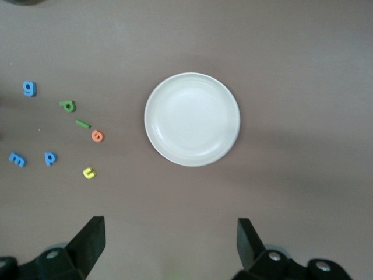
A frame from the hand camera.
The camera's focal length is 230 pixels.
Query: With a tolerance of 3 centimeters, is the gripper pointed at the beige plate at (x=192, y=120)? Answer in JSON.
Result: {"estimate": false}
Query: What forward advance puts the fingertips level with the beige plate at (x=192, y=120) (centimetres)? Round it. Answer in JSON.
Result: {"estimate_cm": 34}
